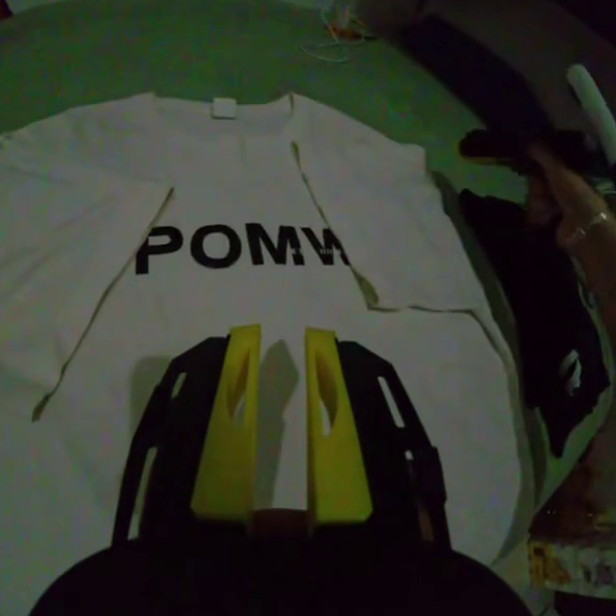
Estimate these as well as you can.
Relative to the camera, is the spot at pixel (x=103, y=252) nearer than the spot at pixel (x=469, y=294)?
yes
